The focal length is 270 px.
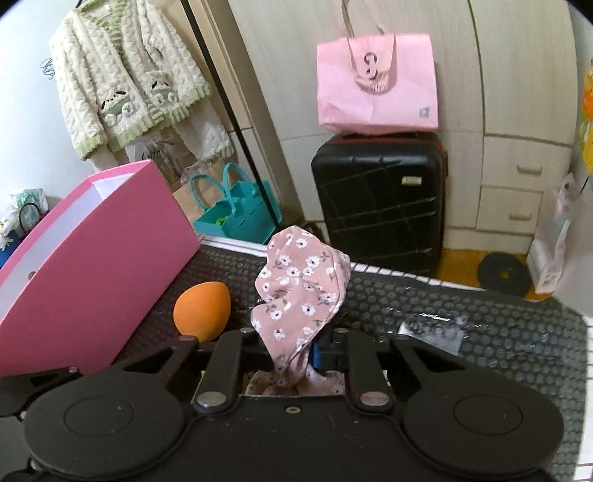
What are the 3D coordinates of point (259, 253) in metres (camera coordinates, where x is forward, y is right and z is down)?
(0.259, -0.030, -0.004)

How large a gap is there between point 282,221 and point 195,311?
3.463ft

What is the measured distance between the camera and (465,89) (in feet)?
1.81

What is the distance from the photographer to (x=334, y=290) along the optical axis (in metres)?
0.11

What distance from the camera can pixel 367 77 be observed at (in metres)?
0.57

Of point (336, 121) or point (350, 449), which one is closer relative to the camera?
point (350, 449)

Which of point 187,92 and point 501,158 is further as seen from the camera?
point 187,92

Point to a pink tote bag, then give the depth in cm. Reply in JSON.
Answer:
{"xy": [377, 85], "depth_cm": 56.3}

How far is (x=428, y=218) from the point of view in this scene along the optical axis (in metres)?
0.66

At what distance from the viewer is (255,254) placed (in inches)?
10.28

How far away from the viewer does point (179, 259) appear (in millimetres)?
265

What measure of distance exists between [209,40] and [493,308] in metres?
1.19

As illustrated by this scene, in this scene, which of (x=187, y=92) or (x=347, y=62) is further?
(x=187, y=92)

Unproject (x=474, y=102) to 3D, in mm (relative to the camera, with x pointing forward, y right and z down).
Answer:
(563, 520, -443)

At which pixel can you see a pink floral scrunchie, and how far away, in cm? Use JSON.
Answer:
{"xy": [302, 292], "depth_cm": 11.1}

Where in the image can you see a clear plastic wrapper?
(433,329)

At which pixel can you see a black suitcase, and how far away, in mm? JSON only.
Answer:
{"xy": [377, 200], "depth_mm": 691}

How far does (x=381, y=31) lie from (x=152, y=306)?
0.81m

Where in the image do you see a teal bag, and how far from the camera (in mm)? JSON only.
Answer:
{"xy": [237, 211], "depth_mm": 938}

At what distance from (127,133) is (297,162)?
630mm

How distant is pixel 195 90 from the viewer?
85.0 cm

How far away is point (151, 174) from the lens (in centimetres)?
21.8
